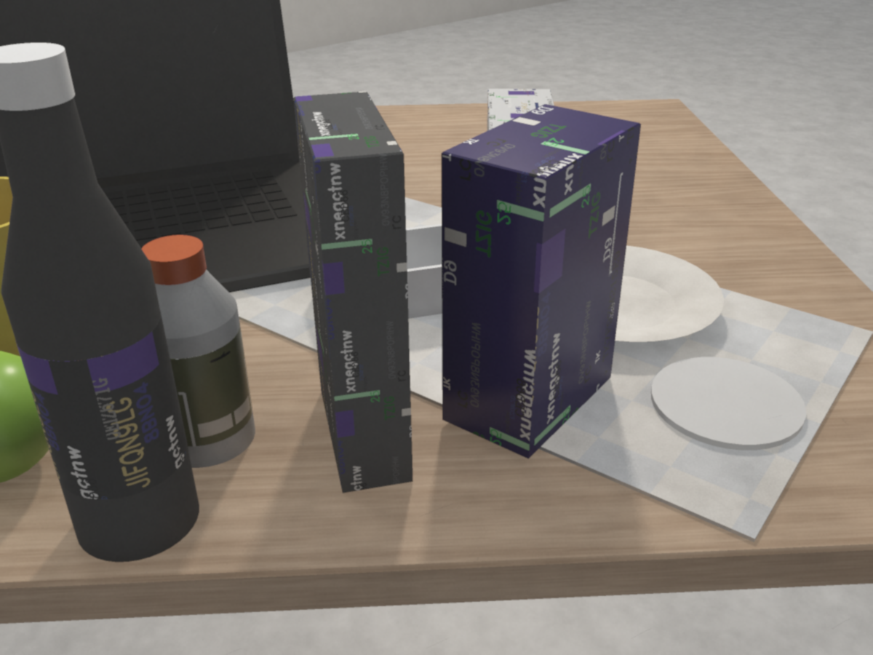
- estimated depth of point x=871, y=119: 2881 millimeters.
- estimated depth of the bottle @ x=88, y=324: 344 millimeters.
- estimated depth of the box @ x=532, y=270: 410 millimeters.
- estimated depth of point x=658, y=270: 635 millimeters.
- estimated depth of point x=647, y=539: 420 millimeters.
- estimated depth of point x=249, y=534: 425 millimeters.
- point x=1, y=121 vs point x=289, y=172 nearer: Point x=1, y=121.
